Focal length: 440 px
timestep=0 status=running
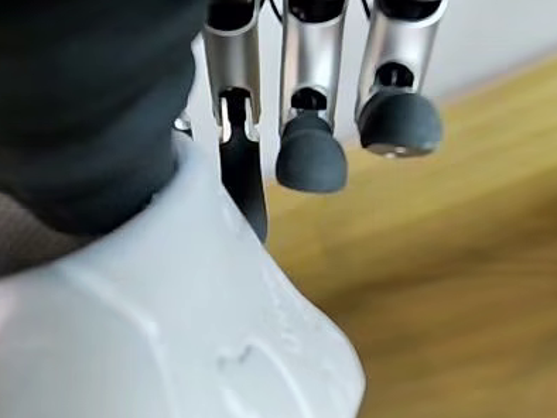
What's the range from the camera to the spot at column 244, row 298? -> 8.8 cm or so.
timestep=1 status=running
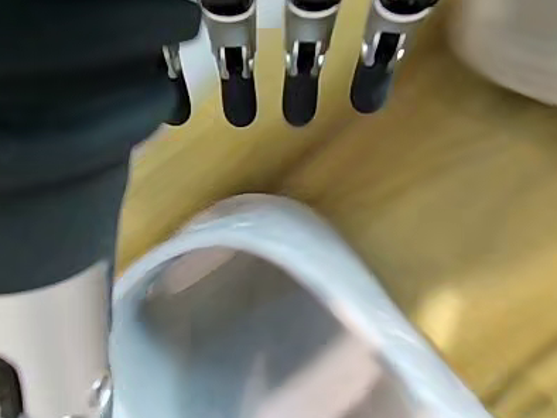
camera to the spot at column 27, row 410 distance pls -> Its depth is about 6.5 cm.
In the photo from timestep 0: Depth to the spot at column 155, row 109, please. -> I'd estimate 6.1 cm.
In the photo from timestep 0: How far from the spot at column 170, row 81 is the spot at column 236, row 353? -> Just about 5.0 cm.
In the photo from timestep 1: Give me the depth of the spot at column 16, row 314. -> Roughly 5.6 cm from the viewpoint.
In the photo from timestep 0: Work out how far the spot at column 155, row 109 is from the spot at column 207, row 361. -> They're about 4.2 cm apart.
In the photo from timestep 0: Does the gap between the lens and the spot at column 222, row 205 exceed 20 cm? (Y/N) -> N
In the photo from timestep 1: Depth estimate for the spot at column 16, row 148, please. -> Depth: 4.5 cm.
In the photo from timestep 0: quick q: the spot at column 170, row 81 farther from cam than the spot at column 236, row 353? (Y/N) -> N
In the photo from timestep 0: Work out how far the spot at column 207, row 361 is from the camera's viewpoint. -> Roughly 7.4 cm.
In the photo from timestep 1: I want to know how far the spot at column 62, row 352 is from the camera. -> 6.3 cm, roughly.
